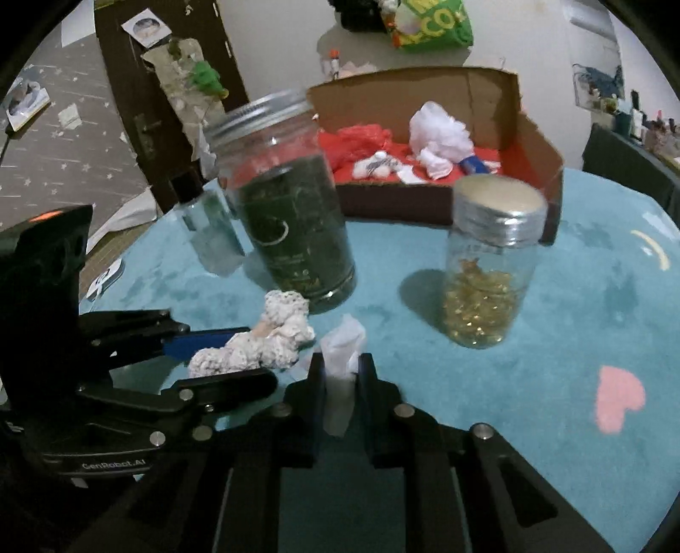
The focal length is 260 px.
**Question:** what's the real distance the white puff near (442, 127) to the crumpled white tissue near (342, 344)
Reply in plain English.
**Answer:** It comes to 11.7 inches.

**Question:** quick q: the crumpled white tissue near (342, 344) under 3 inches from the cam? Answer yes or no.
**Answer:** No

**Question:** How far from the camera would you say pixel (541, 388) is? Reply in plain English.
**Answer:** About 3.8 inches.

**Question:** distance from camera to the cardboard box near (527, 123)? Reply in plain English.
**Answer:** Roughly 7.5 inches.

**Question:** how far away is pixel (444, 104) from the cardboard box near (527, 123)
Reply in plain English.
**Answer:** It comes to 6.2 inches.

